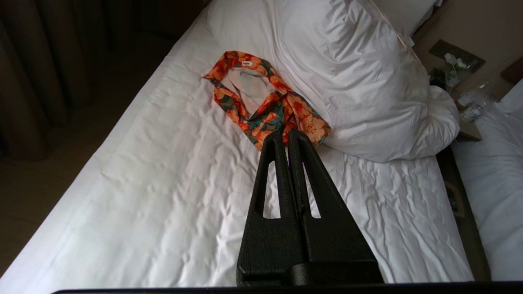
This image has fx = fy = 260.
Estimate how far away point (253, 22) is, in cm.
94.2
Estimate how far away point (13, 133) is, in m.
1.012
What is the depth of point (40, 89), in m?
1.081
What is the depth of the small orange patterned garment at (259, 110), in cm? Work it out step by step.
Real span ≈ 20.8 cm
Endpoints: (241, 128), (287, 84)
Span in pixels = √((287 - 241)² + (128 - 84)²) = 64 px
Depth = focal length · real span / span in pixels = 260 · 20.8 / 64 = 84.5 cm
